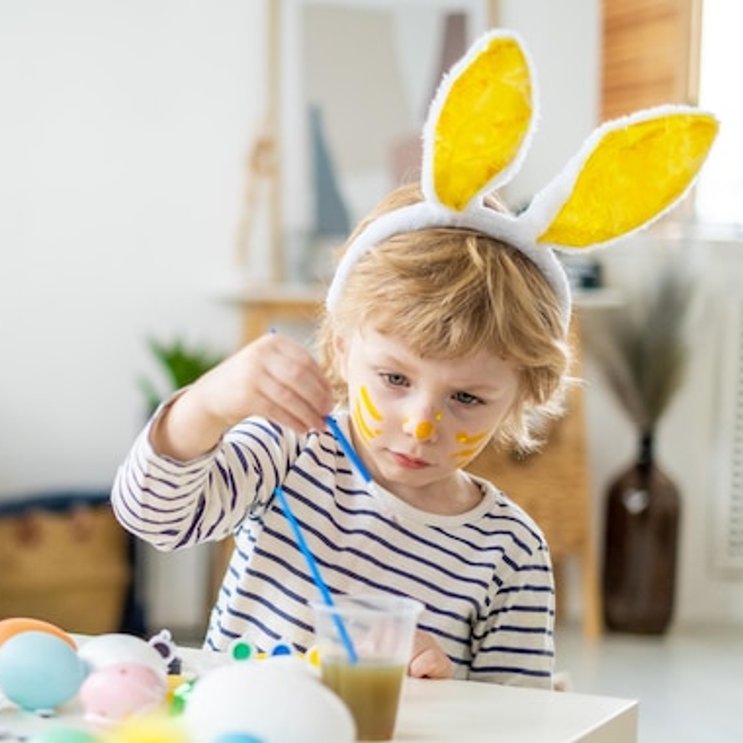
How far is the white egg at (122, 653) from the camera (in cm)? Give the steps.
Opposite edges: (77, 652), (163, 658)
True size ≈ 5.7 cm
Size in the image = √((163 − 77)² + (658 − 652)²) = 86 px
Focal length ≈ 1560 px
Depth = focal length × true size ÷ size in the image = 1560 × 5.7 ÷ 86 = 103.4 cm
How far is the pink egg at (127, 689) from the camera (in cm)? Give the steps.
Opposite edges: (80, 705), (164, 678)
True size ≈ 5.5 cm
Size in the image = √((164 − 80)² + (705 − 678)²) = 88 px
Depth = focal length × true size ÷ size in the image = 1560 × 5.5 ÷ 88 = 97.5 cm
